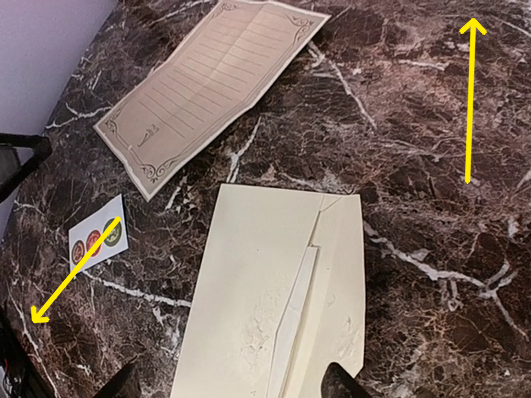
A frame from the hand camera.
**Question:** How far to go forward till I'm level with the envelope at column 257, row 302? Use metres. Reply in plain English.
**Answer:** About 0.125 meters.

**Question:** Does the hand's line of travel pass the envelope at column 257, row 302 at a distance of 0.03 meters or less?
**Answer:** Nope.

